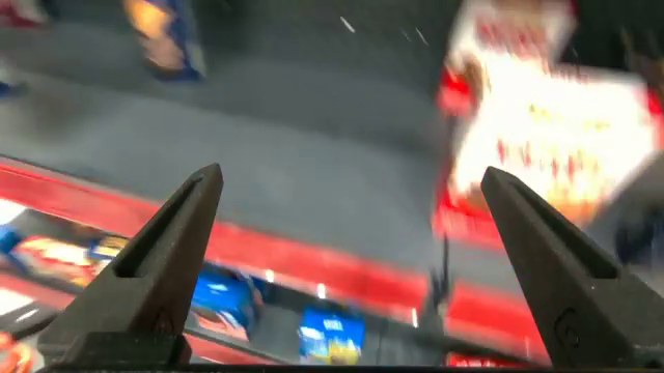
Checking: how far is the spot at pixel (x=173, y=52) from my camera right now, in centimeters?
Answer: around 39.7 cm
Which is closer: the spot at pixel (x=383, y=78), the spot at pixel (x=468, y=300)?
Answer: the spot at pixel (x=468, y=300)
Is the spot at pixel (x=341, y=348) less than 100 cm out from the lens? Yes or no?
Answer: yes
How much distance separates the camera from the spot at pixel (x=419, y=150), in centimeters?
Answer: around 36.8 cm
Work out how far the spot at pixel (x=393, y=85) is from the camera's viewpoint. Use centimeters.
Answer: around 44.4 cm
In this picture, how far from the camera is the spot at pixel (x=234, y=113), in centimeters?
Answer: around 39.7 cm
Estimate the real-world distance between the spot at pixel (x=341, y=348) and the spot at pixel (x=393, y=85). Use centimeters.
Answer: around 39.4 cm
